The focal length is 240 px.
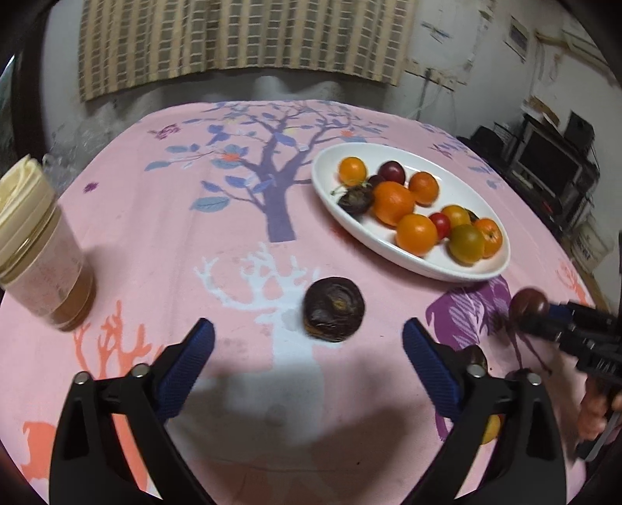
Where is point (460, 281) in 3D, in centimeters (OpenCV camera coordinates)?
(13.1, 2.2, 17.4)

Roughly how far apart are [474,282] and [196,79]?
112.0 centimetres

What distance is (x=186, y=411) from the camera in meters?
0.105

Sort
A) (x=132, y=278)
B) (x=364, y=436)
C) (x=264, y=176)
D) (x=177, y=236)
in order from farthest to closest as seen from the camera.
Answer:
(x=264, y=176)
(x=177, y=236)
(x=132, y=278)
(x=364, y=436)

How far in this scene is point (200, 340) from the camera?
94 millimetres

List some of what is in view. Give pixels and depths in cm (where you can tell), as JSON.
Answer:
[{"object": "lidded drink cup", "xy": [37, 249]}, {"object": "white plate", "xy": [397, 249], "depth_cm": 16.5}, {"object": "yellow fruit", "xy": [491, 427]}, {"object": "wrinkled dark passion fruit", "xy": [333, 315], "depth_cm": 14.5}]

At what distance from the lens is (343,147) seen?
30.1 centimetres

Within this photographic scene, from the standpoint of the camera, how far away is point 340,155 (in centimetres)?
29.7

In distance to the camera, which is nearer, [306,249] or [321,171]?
[306,249]

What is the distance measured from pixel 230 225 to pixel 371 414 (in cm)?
19.2

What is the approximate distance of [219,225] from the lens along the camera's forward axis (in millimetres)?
211

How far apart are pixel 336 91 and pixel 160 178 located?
3.139 feet

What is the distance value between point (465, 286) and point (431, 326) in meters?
0.067

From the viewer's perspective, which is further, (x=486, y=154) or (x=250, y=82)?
(x=486, y=154)

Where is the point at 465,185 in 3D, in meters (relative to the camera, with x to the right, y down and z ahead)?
(0.241, -0.108, 0.298)

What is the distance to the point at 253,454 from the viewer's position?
9.6 cm

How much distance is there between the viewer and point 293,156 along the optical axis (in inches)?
12.69

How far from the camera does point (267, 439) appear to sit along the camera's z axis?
10.4cm
